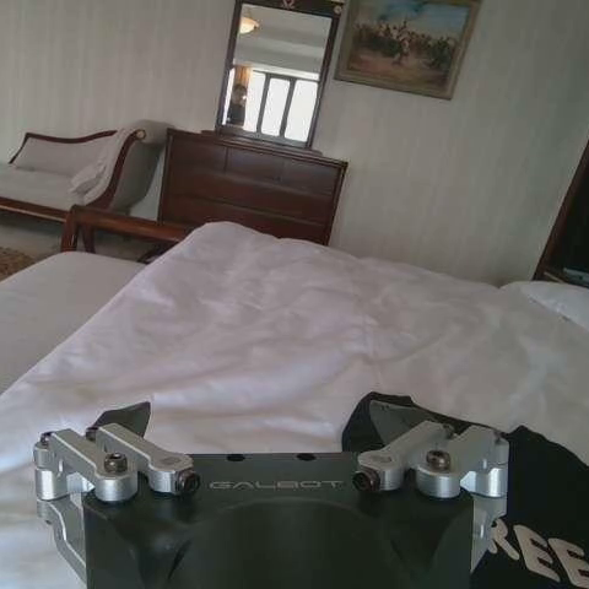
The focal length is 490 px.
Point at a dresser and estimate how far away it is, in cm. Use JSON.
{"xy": [277, 190], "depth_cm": 311.5}
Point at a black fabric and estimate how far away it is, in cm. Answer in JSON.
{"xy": [558, 536], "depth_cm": 51.1}
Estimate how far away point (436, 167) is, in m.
3.414
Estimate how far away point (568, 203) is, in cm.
327.2
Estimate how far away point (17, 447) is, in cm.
45.8
